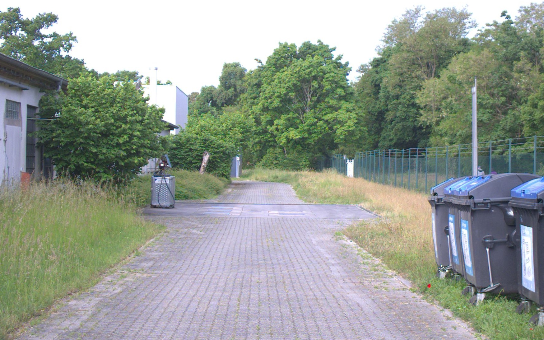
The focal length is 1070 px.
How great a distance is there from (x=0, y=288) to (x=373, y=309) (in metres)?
4.10

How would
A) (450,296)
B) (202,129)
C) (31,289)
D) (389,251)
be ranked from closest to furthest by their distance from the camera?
(31,289), (450,296), (389,251), (202,129)

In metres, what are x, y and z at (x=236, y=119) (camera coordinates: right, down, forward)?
(-2.54, -3.54, 75.84)

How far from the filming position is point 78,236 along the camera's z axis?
15758 millimetres

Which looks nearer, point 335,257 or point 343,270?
point 343,270

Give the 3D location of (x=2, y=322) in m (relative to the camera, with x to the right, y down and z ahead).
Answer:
(-2.46, 1.38, 9.72)

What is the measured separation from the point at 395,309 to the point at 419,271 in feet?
12.6

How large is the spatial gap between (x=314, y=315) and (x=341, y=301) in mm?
1352

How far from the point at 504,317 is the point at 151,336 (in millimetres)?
3422

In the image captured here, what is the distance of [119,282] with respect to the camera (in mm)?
14496

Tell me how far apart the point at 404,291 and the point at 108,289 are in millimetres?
3898

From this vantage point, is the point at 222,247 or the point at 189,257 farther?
the point at 222,247

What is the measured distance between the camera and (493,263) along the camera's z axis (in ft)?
36.2

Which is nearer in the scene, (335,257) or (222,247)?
(335,257)

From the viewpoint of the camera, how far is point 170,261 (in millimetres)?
17973

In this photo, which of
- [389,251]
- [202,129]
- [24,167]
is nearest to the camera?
[389,251]

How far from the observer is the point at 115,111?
102 feet

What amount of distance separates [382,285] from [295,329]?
523 centimetres

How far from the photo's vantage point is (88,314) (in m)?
11.2

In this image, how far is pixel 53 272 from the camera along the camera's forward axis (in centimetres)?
1263

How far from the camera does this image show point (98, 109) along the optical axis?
105 feet

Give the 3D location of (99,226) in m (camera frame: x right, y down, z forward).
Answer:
(-2.88, 0.93, 17.75)

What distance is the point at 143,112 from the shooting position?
103ft
